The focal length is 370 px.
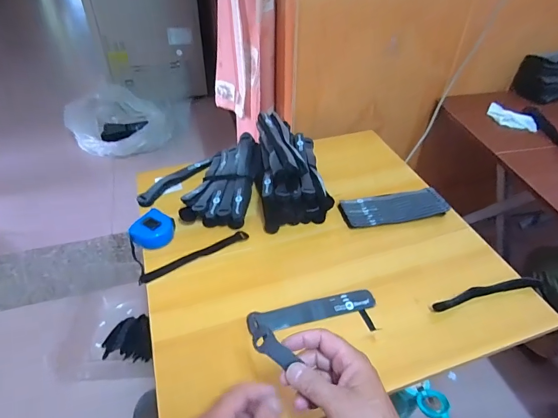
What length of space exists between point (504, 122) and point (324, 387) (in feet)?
2.80

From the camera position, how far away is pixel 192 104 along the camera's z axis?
1.95 m

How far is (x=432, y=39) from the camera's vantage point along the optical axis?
3.018 feet

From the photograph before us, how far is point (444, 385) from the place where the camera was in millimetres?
940

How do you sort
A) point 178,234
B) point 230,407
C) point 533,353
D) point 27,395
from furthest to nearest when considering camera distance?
1. point 533,353
2. point 27,395
3. point 178,234
4. point 230,407

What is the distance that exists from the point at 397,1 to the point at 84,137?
142.6 centimetres

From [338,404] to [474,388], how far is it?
0.79 meters

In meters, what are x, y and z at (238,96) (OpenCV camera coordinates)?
(-0.117, -0.323, 1.053)

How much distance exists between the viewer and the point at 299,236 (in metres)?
0.68

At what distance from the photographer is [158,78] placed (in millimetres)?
1911

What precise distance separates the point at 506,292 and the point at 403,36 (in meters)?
0.64

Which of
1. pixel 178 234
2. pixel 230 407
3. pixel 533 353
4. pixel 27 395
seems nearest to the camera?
pixel 230 407

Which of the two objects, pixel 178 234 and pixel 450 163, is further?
pixel 450 163

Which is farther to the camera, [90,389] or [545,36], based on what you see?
[545,36]

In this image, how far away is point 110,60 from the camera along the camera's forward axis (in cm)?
182.7

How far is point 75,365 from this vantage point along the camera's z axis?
3.253 ft

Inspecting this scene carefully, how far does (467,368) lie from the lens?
955 mm

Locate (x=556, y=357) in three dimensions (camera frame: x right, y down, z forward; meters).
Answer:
(0.745, 0.399, 0.984)

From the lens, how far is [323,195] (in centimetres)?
67.4

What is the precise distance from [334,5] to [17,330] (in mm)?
1154

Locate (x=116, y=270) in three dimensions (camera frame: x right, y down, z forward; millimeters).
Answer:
(-548, 209, 1234)

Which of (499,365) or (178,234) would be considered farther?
(499,365)

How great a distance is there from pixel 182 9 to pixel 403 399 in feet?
5.98
